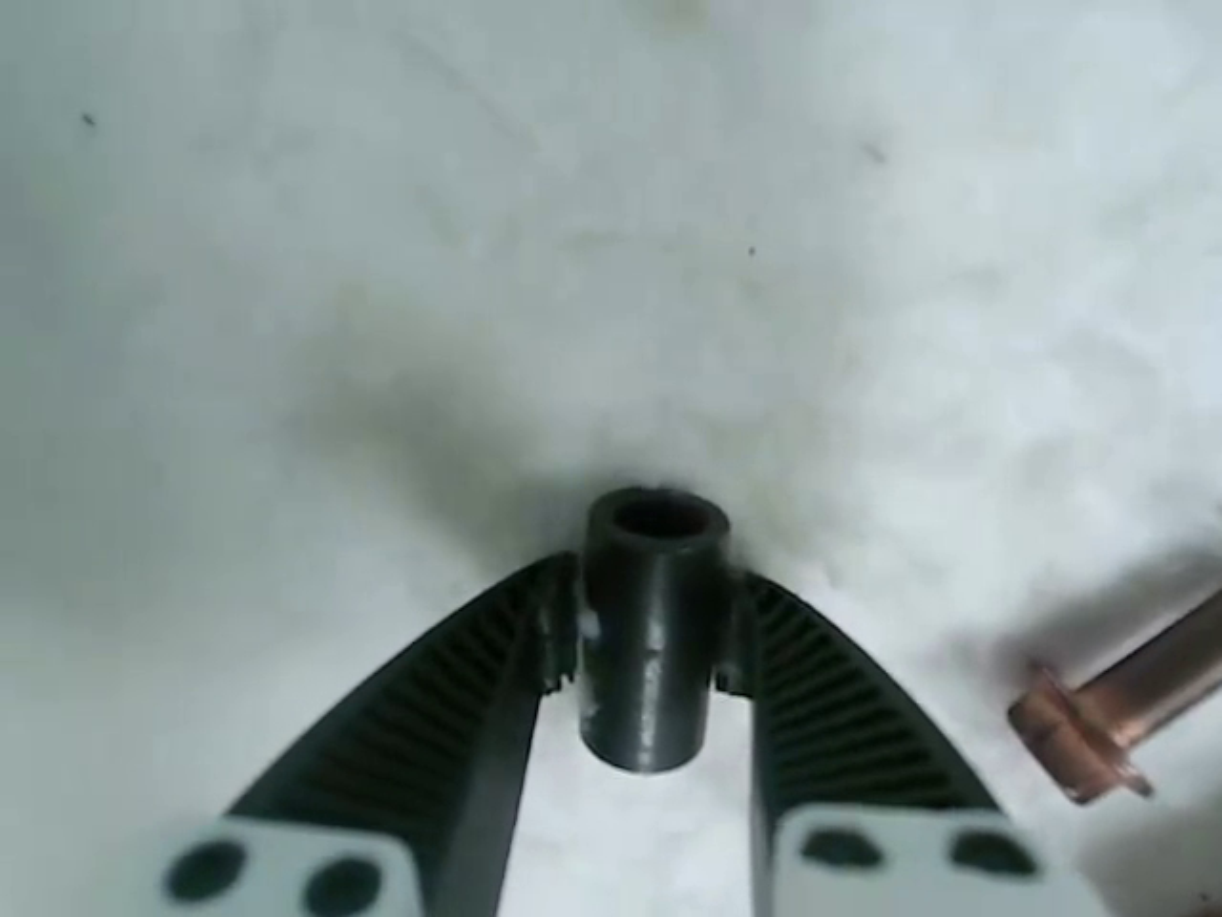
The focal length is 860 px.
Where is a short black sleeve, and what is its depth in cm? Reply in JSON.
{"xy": [653, 619], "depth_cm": 10.7}
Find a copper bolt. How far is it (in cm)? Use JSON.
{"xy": [1117, 702], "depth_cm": 10.9}
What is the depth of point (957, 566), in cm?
11.4
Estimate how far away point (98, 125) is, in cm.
9.4
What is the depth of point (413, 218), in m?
0.097
